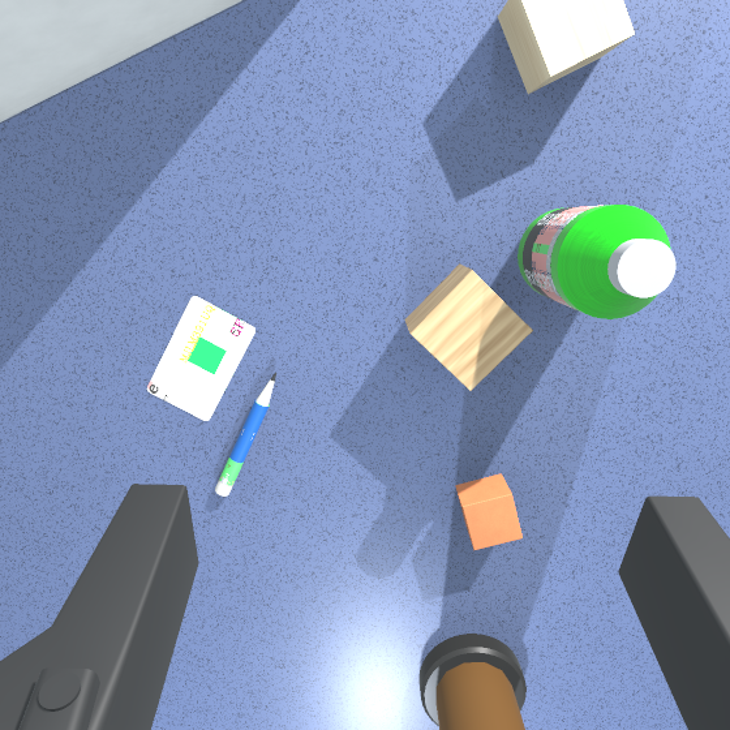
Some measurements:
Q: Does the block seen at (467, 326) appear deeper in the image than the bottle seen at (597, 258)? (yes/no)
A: yes
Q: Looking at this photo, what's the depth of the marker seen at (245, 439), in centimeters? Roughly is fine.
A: 47 centimeters
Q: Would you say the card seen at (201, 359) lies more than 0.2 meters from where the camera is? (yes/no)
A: yes
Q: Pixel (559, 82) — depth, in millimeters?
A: 424 millimeters
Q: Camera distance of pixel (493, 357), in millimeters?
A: 410 millimeters
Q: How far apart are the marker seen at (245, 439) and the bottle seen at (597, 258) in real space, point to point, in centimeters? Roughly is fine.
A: 28 centimeters
